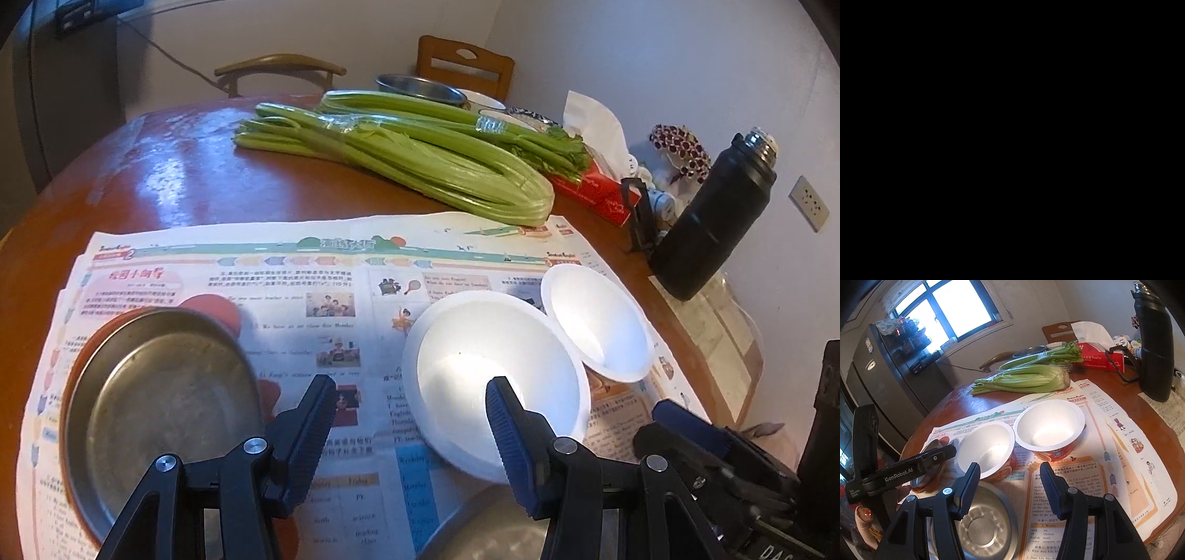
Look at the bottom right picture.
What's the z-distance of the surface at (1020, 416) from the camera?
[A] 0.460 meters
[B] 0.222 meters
B
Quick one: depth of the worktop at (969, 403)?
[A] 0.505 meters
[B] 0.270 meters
A
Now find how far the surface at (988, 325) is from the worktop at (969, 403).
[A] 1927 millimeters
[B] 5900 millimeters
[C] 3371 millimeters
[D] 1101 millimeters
D
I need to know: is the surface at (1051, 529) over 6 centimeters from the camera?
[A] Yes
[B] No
A
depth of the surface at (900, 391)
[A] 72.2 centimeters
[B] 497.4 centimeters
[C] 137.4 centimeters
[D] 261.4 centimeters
A
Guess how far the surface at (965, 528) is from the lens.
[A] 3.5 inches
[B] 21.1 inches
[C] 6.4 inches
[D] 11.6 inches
C
